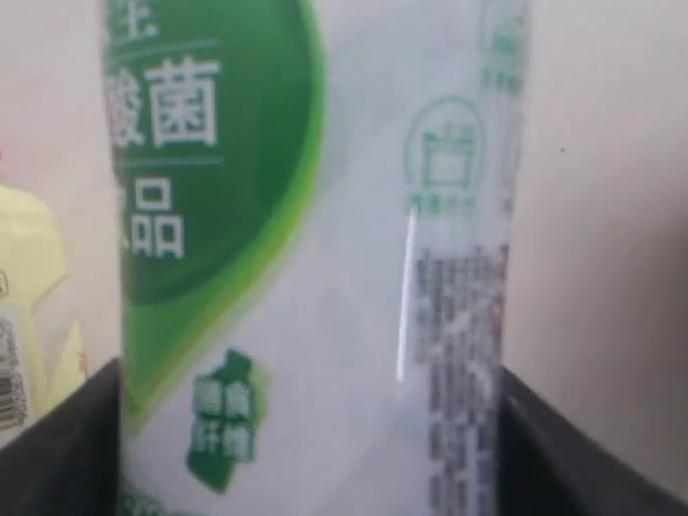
Query: does the surface at (x=90, y=106) exceed 20 inches in distance from the camera
Return a boolean.
Result: False
Query: Report the point-to-point distance between the surface at (x=604, y=183) and the surface at (x=670, y=262).
Result: About 1.3 inches
Query: Camera-wise, the surface at (x=563, y=488) or the surface at (x=604, y=183), which is closer?
Result: The surface at (x=563, y=488)
Query: Need depth of the surface at (x=654, y=340) from the camera.
Result: About 8.9 inches
Query: If you stretched a string from the surface at (x=654, y=340) straight to the surface at (x=103, y=151), how long would it be?
Result: About 7.6 inches
Query: I'd like the distance from the camera to the surface at (x=670, y=262).
Result: About 9.0 inches
Query: Camera distance of the surface at (x=103, y=151)?
Result: About 9.3 inches
Query: Let me know the depth of the surface at (x=547, y=487).
Result: About 3.4 inches
